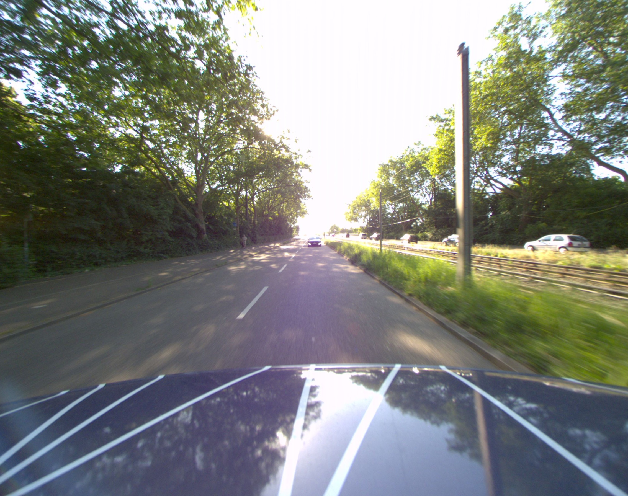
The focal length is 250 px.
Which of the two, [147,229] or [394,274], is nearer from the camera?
[394,274]

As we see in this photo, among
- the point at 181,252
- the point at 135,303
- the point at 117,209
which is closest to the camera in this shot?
the point at 135,303

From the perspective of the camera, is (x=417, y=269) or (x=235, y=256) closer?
(x=417, y=269)

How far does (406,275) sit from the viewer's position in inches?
272

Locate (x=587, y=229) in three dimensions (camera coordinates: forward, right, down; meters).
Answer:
(21.64, 23.54, -1.59)

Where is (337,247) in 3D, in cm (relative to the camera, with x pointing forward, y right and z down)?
(2414, 222, -12)

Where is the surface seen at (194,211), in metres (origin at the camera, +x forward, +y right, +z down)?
(22.14, -10.57, -3.24)

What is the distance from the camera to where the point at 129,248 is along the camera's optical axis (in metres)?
15.6

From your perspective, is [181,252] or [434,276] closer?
[434,276]

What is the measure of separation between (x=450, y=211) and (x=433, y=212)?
3.17 m

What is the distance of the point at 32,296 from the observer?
7.38 meters

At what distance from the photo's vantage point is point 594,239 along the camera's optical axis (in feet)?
65.7

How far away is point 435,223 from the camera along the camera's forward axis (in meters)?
43.4

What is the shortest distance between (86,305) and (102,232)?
12.3 meters

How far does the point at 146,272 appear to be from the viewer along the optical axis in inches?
476

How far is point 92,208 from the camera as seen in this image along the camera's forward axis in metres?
14.3

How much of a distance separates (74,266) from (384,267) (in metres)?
14.5

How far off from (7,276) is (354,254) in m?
13.1

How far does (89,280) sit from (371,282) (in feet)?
35.9

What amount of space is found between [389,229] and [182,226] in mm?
61313

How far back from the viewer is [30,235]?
35.6 feet

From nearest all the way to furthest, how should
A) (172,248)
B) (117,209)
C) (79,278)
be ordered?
(79,278)
(117,209)
(172,248)

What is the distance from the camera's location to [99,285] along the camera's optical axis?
895cm
